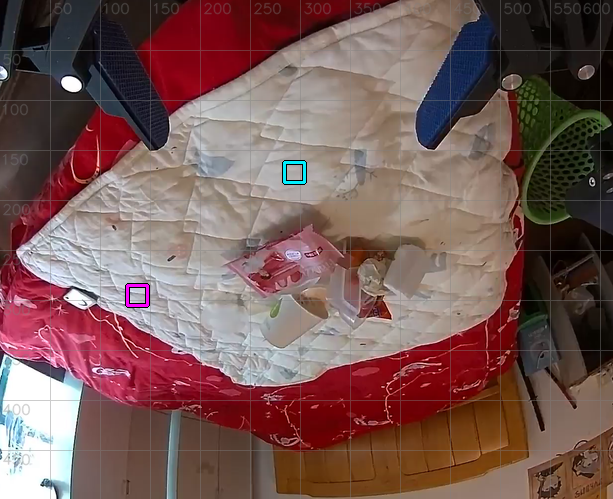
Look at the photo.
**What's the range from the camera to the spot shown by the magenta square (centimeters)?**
47.5 centimeters.

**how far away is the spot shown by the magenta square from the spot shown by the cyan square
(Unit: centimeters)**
37.7 centimeters.

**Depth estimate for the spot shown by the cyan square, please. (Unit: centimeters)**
27.9 centimeters.

